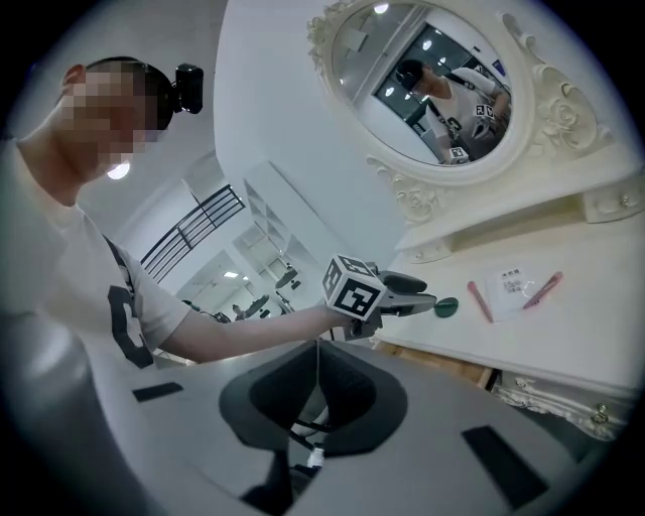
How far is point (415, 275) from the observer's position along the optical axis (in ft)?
1.524

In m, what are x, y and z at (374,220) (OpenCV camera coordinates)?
(0.281, -0.230, 0.741)

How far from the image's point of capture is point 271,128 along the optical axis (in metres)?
0.793

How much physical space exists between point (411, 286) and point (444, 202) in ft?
1.137

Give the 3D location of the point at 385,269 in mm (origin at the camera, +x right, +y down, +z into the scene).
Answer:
(429, 31, 947)

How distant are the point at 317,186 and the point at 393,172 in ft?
1.828

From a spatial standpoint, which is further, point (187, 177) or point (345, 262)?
point (187, 177)

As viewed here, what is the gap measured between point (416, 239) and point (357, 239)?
0.535 meters

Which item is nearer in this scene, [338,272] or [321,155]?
[338,272]

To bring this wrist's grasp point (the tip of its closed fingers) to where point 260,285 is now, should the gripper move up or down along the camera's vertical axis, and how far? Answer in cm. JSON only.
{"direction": "down", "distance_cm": 37.1}

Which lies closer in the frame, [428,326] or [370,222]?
[428,326]

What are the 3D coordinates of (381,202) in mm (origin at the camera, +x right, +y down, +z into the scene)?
(276, -282, 626)

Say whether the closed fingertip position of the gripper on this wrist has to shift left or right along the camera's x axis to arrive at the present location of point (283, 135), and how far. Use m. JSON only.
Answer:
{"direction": "left", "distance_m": 0.217}

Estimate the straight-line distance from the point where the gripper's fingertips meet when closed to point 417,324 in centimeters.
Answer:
32.0

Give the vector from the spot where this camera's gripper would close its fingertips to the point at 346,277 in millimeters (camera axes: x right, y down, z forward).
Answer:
(42, -36, 94)

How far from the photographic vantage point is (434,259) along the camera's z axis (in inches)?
16.90

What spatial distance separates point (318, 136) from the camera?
60.5 cm

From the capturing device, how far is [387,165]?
17.61 inches

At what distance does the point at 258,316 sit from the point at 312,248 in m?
1.580

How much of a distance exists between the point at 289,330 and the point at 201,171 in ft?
16.401

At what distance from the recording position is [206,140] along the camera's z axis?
2.593 metres

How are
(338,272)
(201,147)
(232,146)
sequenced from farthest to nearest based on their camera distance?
(201,147), (232,146), (338,272)

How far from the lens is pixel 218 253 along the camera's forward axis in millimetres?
2872

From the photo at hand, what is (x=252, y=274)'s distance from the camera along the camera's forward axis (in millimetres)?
2988

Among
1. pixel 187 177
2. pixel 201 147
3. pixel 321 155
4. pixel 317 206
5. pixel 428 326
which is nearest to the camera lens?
pixel 428 326

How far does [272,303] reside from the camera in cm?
234.6

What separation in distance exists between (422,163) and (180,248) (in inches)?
165.19
